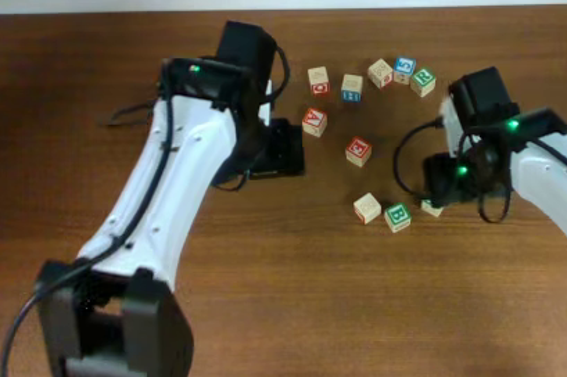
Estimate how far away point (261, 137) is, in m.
0.691
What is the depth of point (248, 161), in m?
0.710
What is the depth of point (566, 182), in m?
0.563
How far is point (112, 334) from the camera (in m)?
0.486
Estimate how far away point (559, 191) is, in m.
0.564
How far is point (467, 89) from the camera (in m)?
0.711
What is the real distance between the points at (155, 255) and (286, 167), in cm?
28.9
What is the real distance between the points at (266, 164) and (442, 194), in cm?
22.2
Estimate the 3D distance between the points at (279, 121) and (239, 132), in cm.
15.9
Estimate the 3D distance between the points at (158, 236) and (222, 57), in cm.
23.7
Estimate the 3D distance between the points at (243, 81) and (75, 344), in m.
0.265
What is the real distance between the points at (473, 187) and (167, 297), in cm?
43.1
